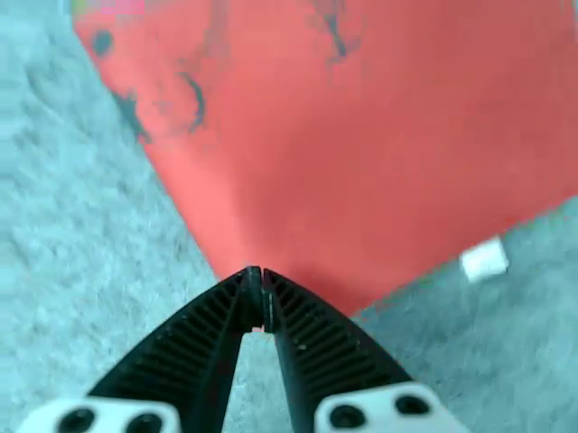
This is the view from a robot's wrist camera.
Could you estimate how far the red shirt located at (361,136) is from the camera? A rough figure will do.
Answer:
about 18 cm
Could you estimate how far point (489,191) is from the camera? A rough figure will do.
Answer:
about 18 cm
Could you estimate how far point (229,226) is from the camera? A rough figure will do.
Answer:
about 18 cm
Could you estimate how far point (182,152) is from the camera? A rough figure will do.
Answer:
about 18 cm
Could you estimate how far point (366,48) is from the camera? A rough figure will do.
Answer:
about 17 cm
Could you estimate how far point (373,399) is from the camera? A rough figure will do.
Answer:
about 7 cm
